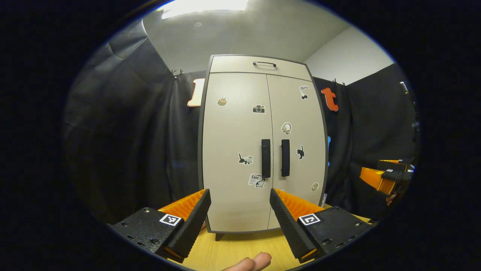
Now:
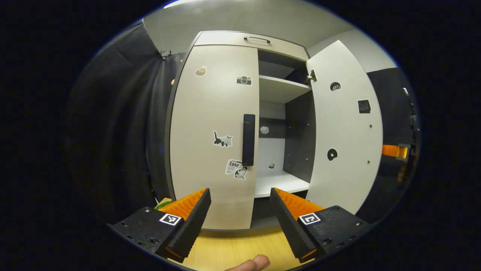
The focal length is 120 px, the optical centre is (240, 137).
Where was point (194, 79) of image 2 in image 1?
[217, 109]
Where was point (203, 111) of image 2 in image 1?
[229, 137]
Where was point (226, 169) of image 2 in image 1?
[249, 181]
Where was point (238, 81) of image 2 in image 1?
[254, 110]
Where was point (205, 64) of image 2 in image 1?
[224, 94]
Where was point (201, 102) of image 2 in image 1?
[226, 130]
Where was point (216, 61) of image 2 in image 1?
[233, 91]
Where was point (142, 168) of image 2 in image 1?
[164, 182]
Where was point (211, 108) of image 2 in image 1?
[234, 134]
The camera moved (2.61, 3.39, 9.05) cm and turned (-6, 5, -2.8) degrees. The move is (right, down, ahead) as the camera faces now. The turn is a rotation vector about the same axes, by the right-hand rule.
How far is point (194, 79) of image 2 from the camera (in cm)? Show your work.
Match in image 1: (217, 109)
Lens distortion: too large to triangulate
Estimated depth ≈ 29.7 cm
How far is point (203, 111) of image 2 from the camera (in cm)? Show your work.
Match in image 1: (229, 137)
Lens distortion: too large to triangulate
Estimated depth ≈ 30.2 cm
